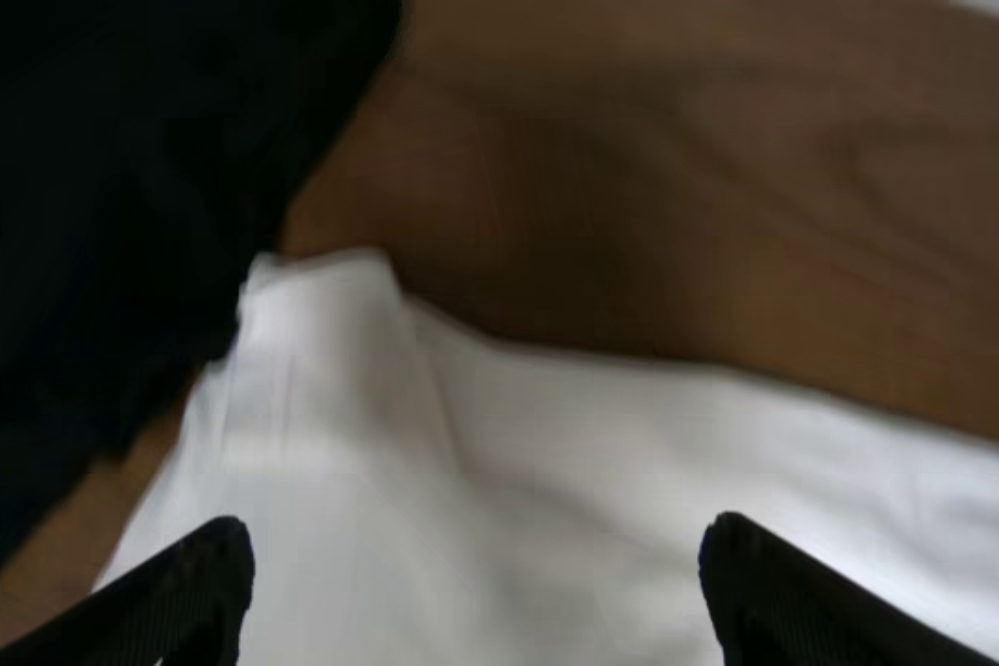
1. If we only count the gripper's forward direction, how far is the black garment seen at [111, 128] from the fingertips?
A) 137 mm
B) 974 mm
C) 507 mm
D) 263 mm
A
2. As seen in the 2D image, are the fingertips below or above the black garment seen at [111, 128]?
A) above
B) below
B
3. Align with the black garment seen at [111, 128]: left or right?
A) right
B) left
B
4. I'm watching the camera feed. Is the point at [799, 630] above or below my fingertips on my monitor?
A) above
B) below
B
